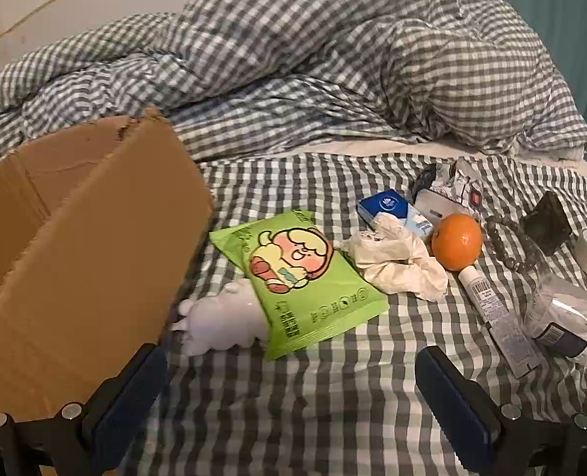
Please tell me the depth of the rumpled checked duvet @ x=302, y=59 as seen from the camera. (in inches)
Roughly 14.8 inches.

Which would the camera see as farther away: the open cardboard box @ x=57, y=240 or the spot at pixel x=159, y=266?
The spot at pixel x=159, y=266.

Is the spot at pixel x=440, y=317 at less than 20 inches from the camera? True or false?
True.

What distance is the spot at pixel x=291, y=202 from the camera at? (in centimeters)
Roughly 35.3 centimeters.

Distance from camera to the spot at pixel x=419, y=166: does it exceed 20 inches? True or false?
False.

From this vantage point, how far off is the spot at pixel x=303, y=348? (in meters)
Roughly 0.219 meters.

